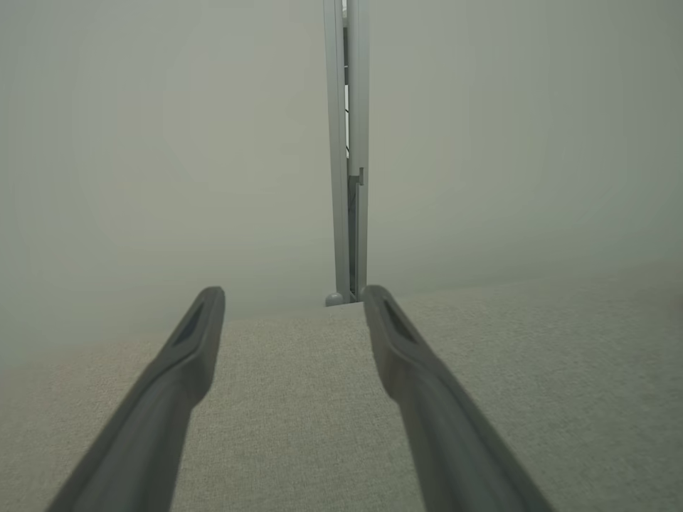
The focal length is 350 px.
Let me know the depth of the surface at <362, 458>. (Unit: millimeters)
245 mm
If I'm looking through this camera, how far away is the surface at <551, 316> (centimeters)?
42.4 cm
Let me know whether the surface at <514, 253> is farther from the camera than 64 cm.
yes
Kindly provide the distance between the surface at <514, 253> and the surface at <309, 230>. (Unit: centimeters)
47.2 cm
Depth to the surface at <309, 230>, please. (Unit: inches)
28.3 in
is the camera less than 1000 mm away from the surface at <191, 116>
yes
